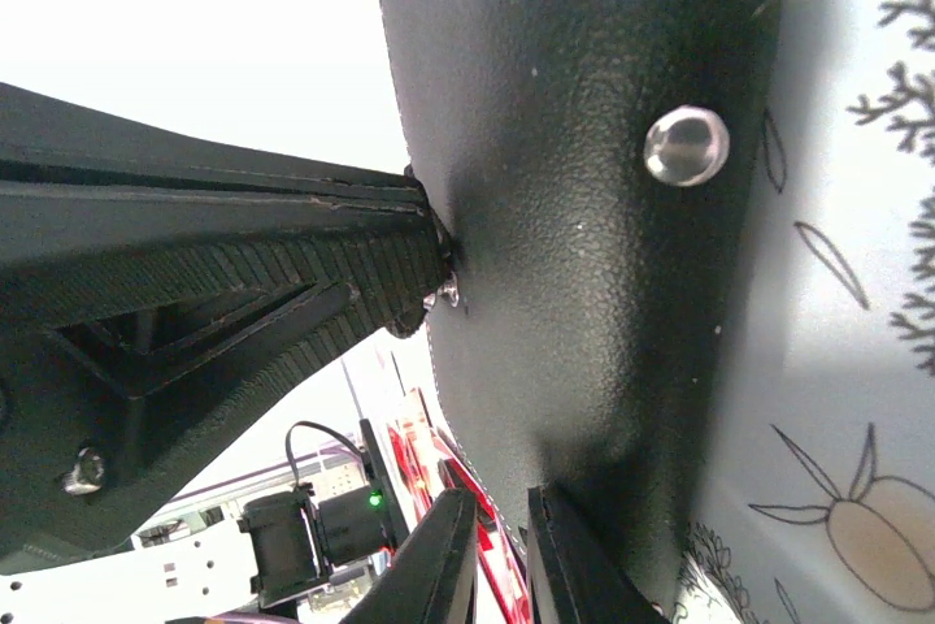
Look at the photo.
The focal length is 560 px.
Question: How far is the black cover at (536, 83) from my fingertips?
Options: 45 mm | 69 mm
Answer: 69 mm

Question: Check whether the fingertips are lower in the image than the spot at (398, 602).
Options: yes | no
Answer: no

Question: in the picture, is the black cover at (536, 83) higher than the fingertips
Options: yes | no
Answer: yes

